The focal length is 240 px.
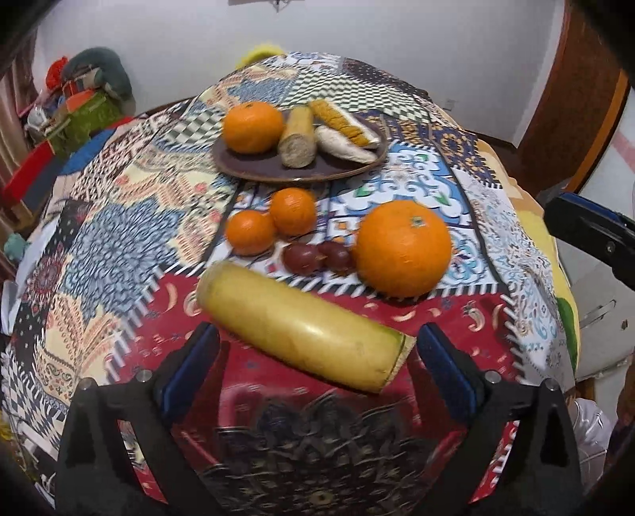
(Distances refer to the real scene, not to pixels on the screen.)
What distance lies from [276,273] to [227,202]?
0.086m

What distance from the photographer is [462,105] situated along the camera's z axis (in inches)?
51.08

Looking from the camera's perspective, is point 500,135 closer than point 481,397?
No

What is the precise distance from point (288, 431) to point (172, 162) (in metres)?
0.272

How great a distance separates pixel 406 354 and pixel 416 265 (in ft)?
0.153

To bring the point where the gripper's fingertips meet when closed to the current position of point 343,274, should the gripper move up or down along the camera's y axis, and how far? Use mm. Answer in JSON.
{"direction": "up", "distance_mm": 23}

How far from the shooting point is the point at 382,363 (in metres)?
0.095

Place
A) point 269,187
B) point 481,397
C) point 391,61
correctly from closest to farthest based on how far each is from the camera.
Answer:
point 481,397
point 269,187
point 391,61

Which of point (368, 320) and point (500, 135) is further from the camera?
point (500, 135)

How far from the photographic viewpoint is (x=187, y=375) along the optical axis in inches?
2.72

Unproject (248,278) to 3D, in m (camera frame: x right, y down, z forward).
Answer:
(-0.034, 0.011, 0.116)

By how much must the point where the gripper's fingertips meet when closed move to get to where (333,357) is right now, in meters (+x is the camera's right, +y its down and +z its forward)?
(0.007, 0.008, -0.033)

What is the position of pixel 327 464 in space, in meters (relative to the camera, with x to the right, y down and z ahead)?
(0.004, 0.094, 0.080)

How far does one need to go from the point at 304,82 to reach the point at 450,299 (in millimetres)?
474

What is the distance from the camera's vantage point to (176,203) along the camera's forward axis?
185 millimetres

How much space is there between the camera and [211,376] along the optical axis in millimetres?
104

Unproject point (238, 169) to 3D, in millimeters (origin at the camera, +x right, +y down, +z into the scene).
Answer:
(-76, -83, 215)

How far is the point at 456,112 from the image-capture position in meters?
1.360

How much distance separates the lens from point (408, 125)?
0.289 meters

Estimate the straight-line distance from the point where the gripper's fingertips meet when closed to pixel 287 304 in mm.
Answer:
29

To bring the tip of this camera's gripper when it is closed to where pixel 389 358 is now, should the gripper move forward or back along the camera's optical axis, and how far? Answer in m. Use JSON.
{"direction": "back", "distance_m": 0.035}

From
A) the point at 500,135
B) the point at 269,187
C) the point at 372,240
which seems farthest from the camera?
the point at 500,135

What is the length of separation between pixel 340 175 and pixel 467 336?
150mm

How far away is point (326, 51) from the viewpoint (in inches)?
39.79

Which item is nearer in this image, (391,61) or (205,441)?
(205,441)

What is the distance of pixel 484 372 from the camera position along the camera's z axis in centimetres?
6.2

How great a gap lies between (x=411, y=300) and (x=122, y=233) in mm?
232
